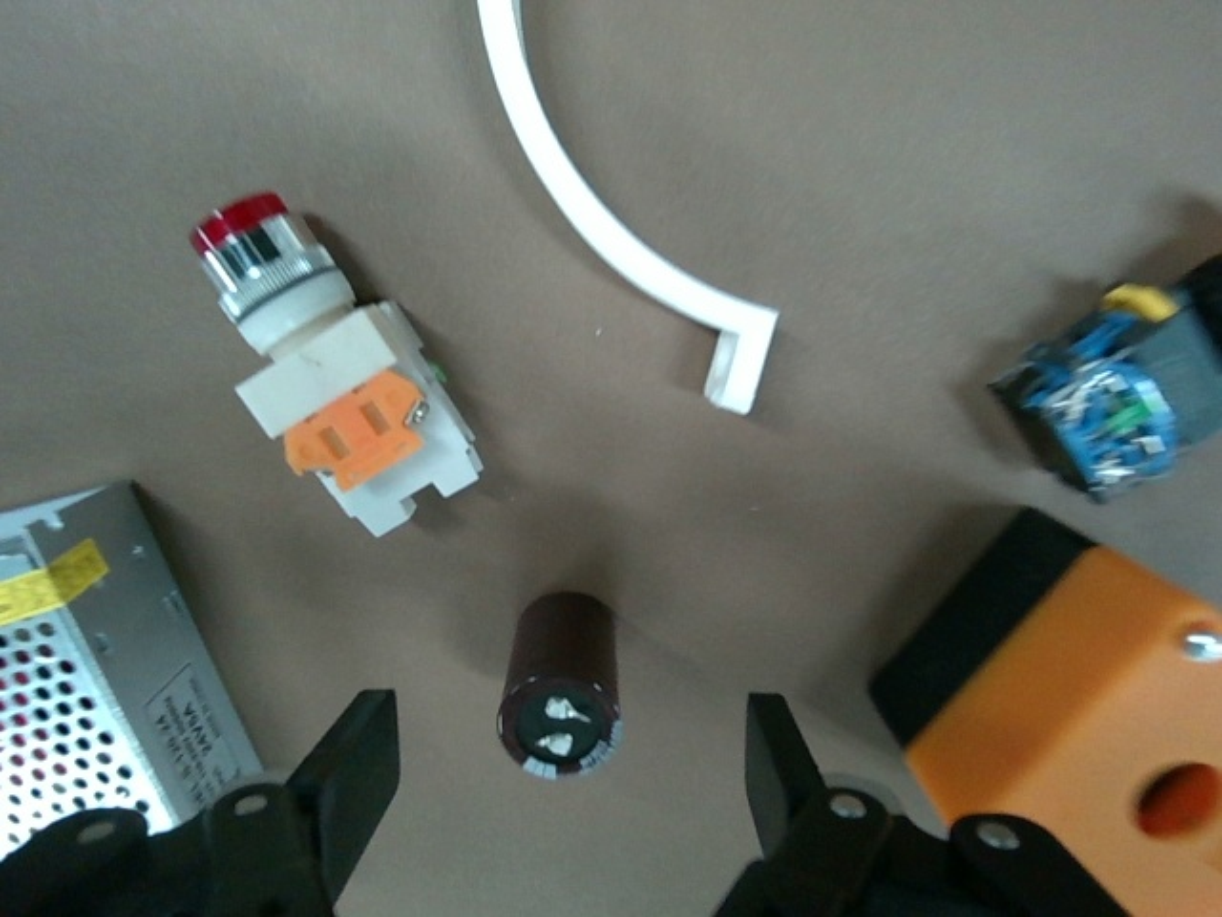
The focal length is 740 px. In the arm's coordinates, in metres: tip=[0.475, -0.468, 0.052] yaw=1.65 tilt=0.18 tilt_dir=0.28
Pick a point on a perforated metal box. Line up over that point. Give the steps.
Perforated metal box: at (105, 652)
Where the gripper would land: (571, 718)
Offset right in the picture ≈ -0.114 m
Offset up in the picture ≈ 0.014 m
Picture right, in the arm's axes = (cos(yaw), sin(yaw)) = (cos(1.65), sin(1.65)) = (-0.079, 0.997)
Picture up, in the arm's axes = (-sin(yaw), cos(yaw)) = (-0.997, -0.079)
Move = offset right * picture right + offset up * picture up = -0.114 * (-0.079, 0.997) + 0.014 * (-0.997, -0.079) = (-0.005, -0.115) m
Target = tip + move = (0.475, -0.468) + (-0.005, -0.115) = (0.470, -0.583) m
Distance to move = sqrt((-0.005)^2 + (-0.115)^2) = 0.115 m
Lined up to begin with (within 0.02 m)? 0.115 >= 0.02, so no
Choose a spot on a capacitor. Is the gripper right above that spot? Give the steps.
Capacitor: at (558, 684)
Where the gripper would land: (571, 718)
Offset right in the picture ≈ -0.003 m
Offset up in the picture ≈ 0.008 m
Picture right, in the arm's axes = (cos(yaw), sin(yaw)) = (cos(1.65), sin(1.65)) = (-0.079, 0.997)
Picture up, in the arm's axes = (-sin(yaw), cos(yaw)) = (-0.997, -0.079)
Move = offset right * picture right + offset up * picture up = -0.003 * (-0.079, 0.997) + 0.008 * (-0.997, -0.079) = (-0.008, -0.004) m
Target = tip + move = (0.475, -0.468) + (-0.008, -0.004) = (0.467, -0.472) m
Distance to move = sqrt((-0.008)^2 + (-0.004)^2) = 0.009 m
Lined up (within 0.02 m)? 0.009 < 0.02, so yes
